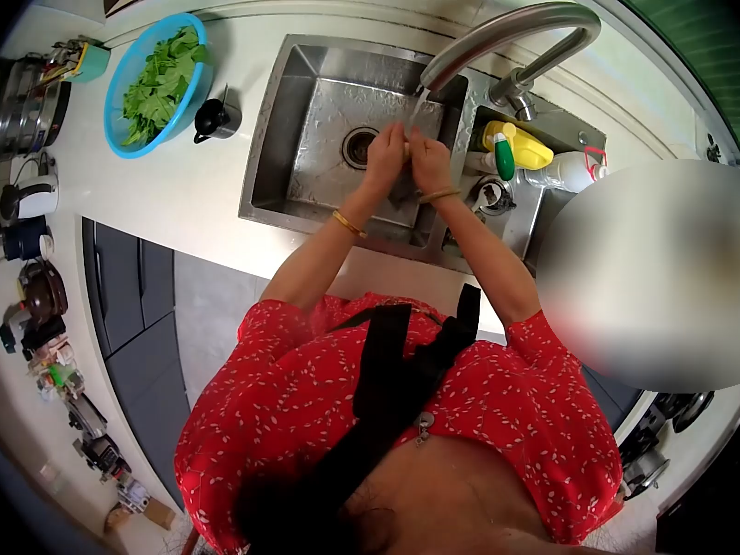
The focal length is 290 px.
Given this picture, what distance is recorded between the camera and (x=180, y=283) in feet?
4.741

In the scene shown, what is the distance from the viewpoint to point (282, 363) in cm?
20.7

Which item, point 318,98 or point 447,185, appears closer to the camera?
point 447,185

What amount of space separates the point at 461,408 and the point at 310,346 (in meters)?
0.132

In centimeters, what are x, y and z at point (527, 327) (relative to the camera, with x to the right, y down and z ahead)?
(17.3, 5.7, 27.6)

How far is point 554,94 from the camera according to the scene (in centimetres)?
42.0

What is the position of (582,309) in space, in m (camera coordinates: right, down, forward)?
(0.582, 0.098, 0.620)

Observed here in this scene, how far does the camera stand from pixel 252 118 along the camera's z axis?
47.5 centimetres

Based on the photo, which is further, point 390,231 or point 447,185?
point 390,231

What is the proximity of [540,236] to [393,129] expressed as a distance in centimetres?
59.9

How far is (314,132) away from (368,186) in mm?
422

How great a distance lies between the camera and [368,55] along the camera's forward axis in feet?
1.899

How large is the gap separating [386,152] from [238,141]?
1.087 feet

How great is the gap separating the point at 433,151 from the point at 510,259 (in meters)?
0.178

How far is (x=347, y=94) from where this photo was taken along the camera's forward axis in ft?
2.050

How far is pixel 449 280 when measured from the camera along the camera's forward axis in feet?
1.801

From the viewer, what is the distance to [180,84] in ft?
1.237

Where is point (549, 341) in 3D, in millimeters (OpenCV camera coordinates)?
(184, 69, 247)

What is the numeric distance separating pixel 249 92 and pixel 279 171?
25.3 centimetres

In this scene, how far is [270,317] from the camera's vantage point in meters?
0.295
